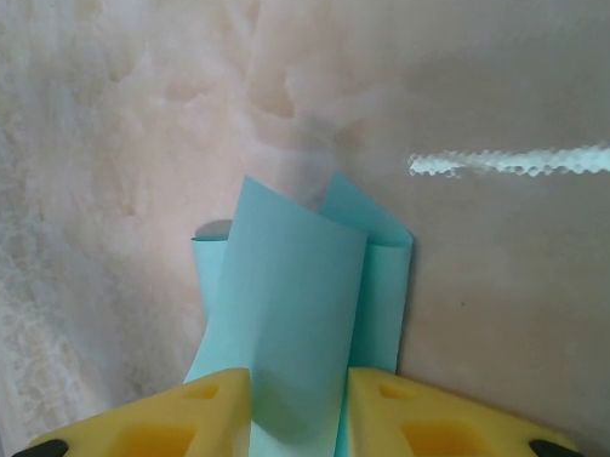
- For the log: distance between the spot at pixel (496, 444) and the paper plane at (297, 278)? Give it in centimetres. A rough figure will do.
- distance from the spot at pixel (496, 444) to the paper plane at (297, 278) is roughly 4 cm
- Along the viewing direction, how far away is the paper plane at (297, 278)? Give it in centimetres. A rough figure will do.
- The estimated depth of the paper plane at (297, 278) from the camera is 9 cm.
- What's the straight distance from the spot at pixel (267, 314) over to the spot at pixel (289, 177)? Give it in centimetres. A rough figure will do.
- As the crow flies, the spot at pixel (267, 314) to the spot at pixel (289, 177) is 3 cm.
